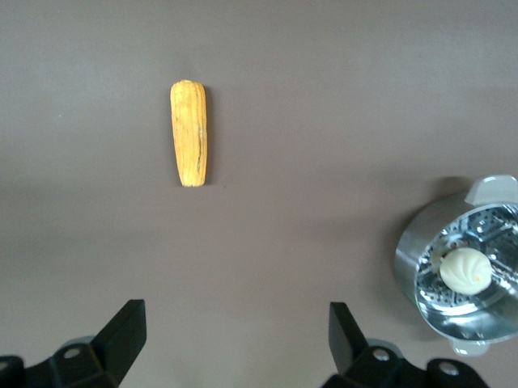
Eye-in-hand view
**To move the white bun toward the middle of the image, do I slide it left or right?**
left

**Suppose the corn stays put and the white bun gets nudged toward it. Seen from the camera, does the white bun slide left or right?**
left

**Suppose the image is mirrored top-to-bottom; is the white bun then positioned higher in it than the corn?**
yes

